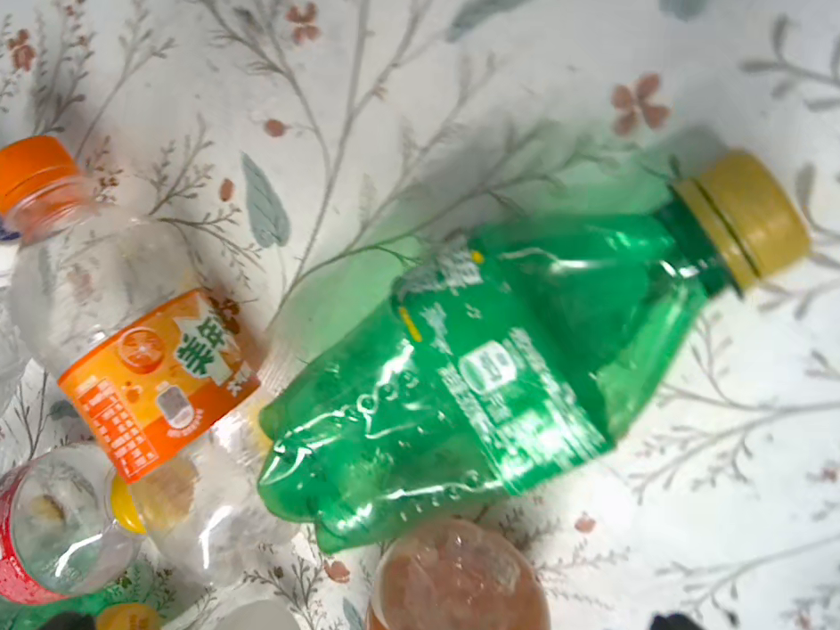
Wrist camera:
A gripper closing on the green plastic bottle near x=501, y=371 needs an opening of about 6 centimeters.
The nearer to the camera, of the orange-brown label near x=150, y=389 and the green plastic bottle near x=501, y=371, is the green plastic bottle.
